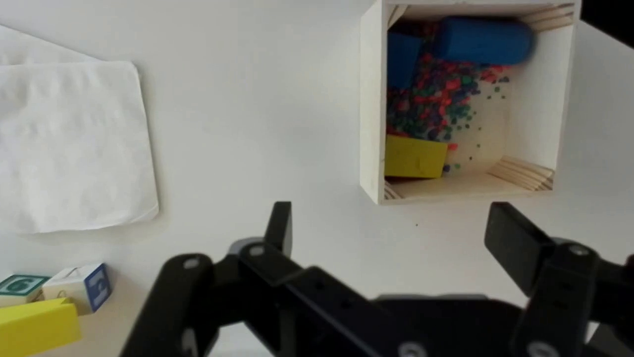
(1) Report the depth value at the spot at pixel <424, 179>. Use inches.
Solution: 12.0 inches, roughly.
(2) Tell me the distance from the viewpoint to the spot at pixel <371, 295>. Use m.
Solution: It's 0.340 metres away.
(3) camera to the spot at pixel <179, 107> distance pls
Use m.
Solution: Somewhere near 0.281 metres.
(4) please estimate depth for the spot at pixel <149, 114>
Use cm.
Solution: 27.9 centimetres or so.
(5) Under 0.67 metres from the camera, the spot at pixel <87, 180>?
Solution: yes
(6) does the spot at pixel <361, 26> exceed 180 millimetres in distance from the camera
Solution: yes
